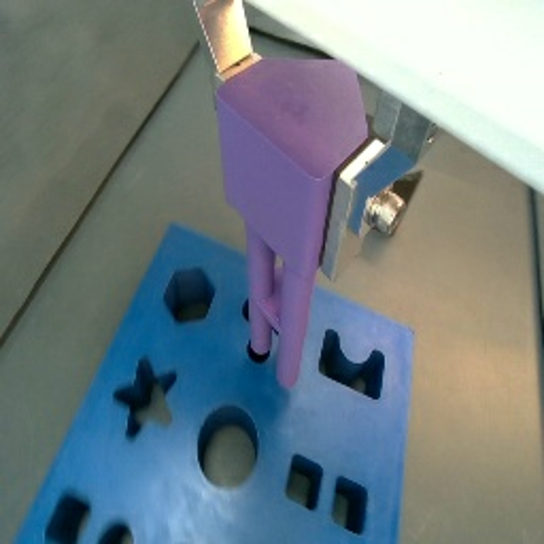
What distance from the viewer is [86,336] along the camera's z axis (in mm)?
310

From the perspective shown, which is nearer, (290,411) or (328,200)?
(328,200)

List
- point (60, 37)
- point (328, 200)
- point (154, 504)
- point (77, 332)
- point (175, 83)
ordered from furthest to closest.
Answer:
1. point (175, 83)
2. point (60, 37)
3. point (77, 332)
4. point (154, 504)
5. point (328, 200)

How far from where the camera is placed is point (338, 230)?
142 millimetres

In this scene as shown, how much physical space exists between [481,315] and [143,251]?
36.3cm

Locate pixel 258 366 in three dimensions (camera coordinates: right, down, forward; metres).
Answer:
(-0.006, 0.054, 0.259)

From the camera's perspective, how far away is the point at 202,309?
12.77 inches

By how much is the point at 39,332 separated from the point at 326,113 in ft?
0.998

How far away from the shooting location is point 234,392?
25.0cm

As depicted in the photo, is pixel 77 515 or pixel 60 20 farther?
pixel 60 20

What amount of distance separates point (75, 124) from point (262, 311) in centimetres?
29.0

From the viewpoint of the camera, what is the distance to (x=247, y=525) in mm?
215

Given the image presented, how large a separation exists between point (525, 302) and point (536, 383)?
0.071 metres

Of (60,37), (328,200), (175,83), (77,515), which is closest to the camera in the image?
(328,200)

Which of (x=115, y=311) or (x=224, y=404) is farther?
(x=115, y=311)

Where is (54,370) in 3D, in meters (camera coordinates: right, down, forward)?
(-0.189, 0.065, 0.295)

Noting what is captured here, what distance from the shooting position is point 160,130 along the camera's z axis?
0.429 m

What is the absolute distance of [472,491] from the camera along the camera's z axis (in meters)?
0.280

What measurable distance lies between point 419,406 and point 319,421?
0.395 ft

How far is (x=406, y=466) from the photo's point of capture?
28.5 centimetres

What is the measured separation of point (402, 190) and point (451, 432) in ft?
0.591

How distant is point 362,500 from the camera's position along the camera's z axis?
0.769ft

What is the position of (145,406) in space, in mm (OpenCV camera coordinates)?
(-103, 86, 285)
